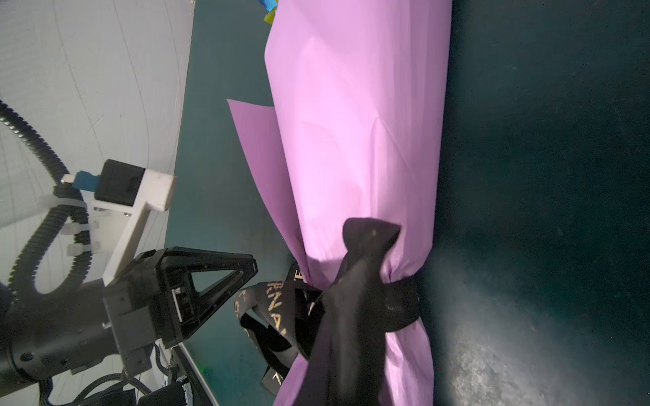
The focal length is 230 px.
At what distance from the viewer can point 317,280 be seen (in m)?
0.16

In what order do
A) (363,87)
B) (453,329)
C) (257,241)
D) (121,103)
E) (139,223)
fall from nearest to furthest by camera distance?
(363,87), (453,329), (139,223), (257,241), (121,103)

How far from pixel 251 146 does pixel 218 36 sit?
431 mm

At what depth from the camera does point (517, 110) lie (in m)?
0.13

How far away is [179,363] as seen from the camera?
405 mm

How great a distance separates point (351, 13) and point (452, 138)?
0.318ft

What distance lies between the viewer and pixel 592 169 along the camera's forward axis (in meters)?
0.11

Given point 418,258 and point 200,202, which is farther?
point 200,202

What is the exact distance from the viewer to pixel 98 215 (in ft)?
0.60

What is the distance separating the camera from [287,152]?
0.17 meters

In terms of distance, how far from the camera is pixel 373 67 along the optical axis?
0.400ft

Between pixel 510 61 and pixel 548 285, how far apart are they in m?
0.12

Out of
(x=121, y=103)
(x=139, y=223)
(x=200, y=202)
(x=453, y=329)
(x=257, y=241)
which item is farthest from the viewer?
(x=121, y=103)

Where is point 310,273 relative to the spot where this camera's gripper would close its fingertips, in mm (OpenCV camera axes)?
(-15, 1, 69)

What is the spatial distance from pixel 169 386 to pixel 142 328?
27.4 centimetres

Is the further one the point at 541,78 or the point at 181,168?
the point at 181,168

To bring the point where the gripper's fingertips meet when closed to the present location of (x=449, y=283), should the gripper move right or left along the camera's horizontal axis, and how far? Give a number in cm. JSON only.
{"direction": "right", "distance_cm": 7.8}

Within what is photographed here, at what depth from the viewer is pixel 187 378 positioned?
37.1cm

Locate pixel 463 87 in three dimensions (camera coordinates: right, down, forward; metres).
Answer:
(0.088, -0.070, 0.155)

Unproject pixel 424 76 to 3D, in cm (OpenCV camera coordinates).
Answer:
(5.2, -6.5, 13.1)

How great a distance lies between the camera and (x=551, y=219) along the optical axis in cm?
12.0

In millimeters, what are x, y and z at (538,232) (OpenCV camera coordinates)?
(112, 18, 124)

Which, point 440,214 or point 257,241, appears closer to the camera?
point 440,214

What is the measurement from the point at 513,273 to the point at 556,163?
0.06 m

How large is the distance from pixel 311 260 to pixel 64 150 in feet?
2.01

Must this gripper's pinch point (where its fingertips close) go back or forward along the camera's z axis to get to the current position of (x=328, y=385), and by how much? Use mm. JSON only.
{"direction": "back", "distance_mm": 28}

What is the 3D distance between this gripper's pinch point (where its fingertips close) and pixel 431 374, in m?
0.09
